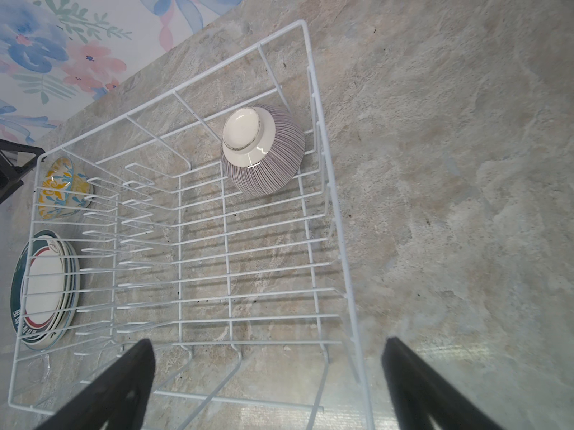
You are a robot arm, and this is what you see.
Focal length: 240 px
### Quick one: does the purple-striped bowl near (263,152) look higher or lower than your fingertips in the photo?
Higher

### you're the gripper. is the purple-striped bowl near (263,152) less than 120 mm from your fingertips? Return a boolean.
False

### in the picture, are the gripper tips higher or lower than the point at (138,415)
Higher

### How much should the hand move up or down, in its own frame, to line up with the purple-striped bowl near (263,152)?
25 mm up

